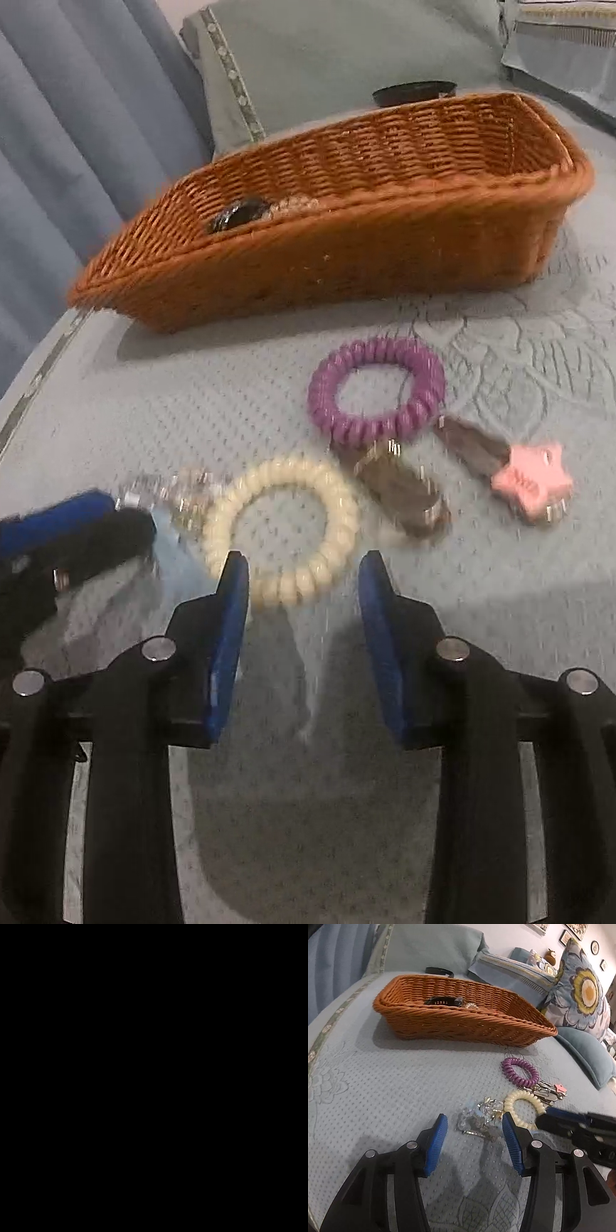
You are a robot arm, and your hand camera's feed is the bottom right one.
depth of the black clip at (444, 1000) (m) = 0.21
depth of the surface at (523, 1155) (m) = 0.07
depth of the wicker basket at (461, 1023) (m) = 0.18
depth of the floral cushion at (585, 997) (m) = 0.31
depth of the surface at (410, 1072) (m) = 0.16
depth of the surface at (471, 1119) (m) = 0.13
